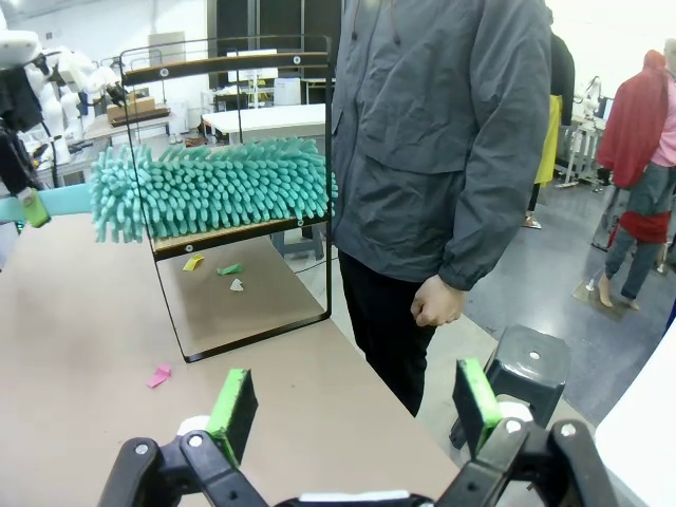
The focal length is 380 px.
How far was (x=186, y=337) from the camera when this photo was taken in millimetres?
487

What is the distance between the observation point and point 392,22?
0.504m

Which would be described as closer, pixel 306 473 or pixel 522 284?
pixel 306 473

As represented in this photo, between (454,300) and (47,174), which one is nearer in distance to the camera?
(454,300)

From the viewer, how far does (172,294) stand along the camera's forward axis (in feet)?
1.880

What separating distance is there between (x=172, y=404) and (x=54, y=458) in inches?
6.50

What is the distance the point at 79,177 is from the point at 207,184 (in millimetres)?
2879

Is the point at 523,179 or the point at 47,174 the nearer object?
the point at 523,179

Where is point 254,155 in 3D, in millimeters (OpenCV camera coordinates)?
(-99, -124, 427)

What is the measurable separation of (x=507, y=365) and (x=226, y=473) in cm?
109.2

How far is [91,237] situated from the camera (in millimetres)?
741

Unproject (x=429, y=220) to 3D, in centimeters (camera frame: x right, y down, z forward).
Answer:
(14.6, -6.8, 59.8)

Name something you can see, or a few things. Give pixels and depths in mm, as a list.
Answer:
- grey jacket (444, 138): 527 mm

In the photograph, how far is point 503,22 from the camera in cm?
40.4

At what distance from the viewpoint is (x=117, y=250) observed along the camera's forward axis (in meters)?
0.689

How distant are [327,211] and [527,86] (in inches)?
12.19

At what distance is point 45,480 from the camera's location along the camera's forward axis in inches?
10.63

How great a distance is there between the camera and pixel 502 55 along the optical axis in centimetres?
42.0
